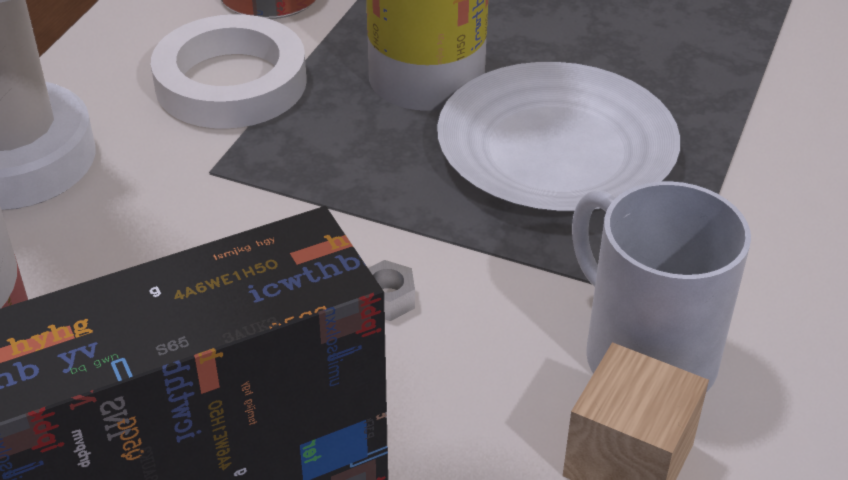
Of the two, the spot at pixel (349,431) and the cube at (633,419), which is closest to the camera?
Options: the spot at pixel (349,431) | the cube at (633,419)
the spot at pixel (349,431)
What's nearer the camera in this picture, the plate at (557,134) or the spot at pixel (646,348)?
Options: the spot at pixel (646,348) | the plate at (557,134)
the spot at pixel (646,348)
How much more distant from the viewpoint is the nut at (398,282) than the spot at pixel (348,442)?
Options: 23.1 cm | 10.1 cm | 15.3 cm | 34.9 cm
23.1 cm
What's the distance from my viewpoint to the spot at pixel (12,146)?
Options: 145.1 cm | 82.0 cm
82.0 cm
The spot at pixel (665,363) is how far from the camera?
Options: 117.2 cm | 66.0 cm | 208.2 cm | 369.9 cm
66.0 cm
